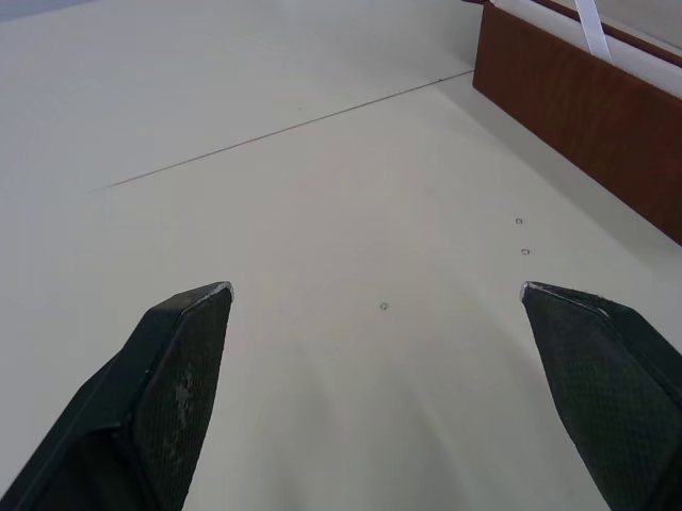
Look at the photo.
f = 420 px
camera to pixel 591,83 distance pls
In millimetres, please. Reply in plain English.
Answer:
From the viewpoint of this photo, pixel 591,83 is 192 mm away.
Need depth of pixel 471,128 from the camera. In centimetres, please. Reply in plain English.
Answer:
Pixel 471,128 has a depth from the camera of 24.7 cm.
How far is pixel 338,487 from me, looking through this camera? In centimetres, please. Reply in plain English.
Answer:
Pixel 338,487 sits 12.5 cm from the camera.
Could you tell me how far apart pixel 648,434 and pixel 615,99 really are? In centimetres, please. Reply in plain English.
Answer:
The distance of pixel 648,434 from pixel 615,99 is about 17.3 cm.
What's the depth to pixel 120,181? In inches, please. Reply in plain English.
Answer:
From the lens, pixel 120,181 is about 9.7 in away.
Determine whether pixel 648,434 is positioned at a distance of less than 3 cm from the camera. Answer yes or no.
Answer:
no
